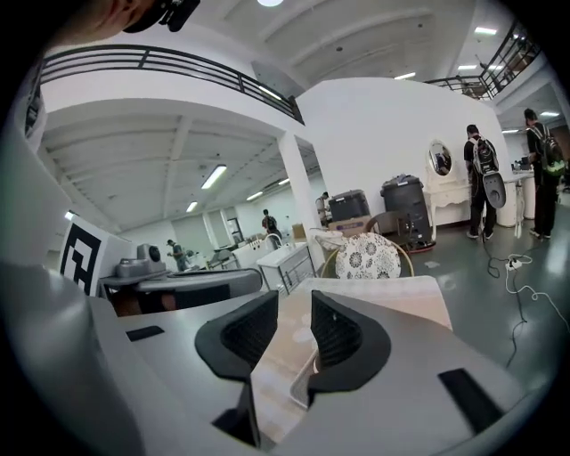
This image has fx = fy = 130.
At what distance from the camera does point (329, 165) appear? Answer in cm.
Depth: 243.6 centimetres.
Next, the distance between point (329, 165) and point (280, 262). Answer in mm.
The distance is about 2059 millimetres.
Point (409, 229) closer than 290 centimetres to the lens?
Yes.
